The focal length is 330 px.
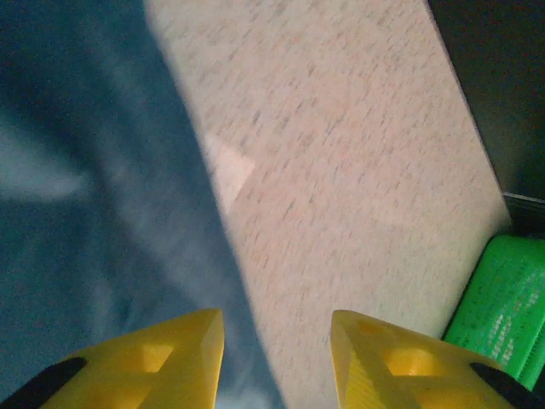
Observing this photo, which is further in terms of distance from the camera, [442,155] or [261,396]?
[442,155]

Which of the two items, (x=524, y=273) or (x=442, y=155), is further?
(x=524, y=273)

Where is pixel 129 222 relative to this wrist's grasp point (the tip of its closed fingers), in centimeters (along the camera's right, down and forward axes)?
(-6.6, -2.6, 5.8)

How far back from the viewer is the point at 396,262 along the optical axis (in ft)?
1.08

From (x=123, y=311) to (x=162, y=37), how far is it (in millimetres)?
128

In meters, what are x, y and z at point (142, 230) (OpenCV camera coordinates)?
(-0.061, 0.012, 0.156)

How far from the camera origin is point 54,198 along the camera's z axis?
0.13m

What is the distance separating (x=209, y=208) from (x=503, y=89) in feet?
0.90

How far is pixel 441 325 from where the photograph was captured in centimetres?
47.6

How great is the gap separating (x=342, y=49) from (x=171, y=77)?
11.1 centimetres

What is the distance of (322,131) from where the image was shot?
8.30 inches

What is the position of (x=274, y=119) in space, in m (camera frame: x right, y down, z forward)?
(0.001, -0.047, 0.185)

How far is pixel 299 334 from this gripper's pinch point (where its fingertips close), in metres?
0.18

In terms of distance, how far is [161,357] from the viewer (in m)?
0.07

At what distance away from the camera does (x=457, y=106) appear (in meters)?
0.31

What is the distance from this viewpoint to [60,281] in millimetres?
140

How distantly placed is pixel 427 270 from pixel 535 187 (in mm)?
182

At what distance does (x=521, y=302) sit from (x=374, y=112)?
1.220 ft

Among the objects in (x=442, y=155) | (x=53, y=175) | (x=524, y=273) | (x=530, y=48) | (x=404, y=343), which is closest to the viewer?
(x=404, y=343)

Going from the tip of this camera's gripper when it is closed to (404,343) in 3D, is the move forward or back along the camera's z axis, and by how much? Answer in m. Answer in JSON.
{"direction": "back", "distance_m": 0.023}

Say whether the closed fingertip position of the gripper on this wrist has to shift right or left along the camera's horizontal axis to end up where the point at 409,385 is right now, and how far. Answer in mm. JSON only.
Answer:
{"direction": "right", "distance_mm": 22}

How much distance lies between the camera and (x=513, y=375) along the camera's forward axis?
40.7 centimetres

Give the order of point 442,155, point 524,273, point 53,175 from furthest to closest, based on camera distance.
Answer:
point 524,273
point 442,155
point 53,175

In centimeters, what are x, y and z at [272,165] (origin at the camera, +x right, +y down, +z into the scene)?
(0.0, -2.2, 19.4)

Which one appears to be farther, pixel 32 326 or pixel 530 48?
pixel 530 48

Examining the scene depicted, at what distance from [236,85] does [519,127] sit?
11.94 inches

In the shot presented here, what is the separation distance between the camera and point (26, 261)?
13.0 cm
